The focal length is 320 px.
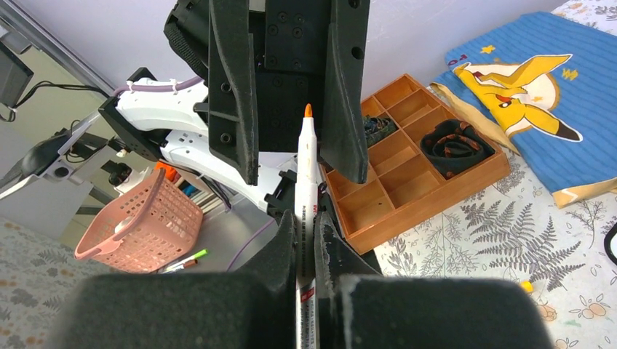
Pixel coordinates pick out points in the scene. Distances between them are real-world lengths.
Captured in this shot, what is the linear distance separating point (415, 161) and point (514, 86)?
0.760 feet

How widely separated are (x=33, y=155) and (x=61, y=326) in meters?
0.690

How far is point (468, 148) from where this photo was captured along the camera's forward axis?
46.9 centimetres

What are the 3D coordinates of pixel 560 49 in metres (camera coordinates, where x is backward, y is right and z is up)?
(-0.553, 0.443, 0.229)

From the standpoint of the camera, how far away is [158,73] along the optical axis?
681 mm

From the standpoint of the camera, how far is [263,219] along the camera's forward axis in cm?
72.8

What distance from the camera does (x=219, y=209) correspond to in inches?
34.59

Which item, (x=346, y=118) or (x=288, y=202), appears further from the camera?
(x=288, y=202)

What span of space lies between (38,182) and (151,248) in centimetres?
187.6

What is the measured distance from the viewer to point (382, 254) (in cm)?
49.6

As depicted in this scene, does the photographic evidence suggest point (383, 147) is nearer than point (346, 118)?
No

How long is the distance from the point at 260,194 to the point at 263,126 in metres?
0.302

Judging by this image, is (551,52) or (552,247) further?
(551,52)

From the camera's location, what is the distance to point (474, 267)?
1.332 feet

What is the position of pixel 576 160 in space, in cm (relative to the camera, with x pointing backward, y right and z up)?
(-40.1, 34.2, 2.3)

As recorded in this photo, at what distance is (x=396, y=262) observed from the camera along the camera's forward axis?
1.550 feet

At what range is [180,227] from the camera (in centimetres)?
79.1
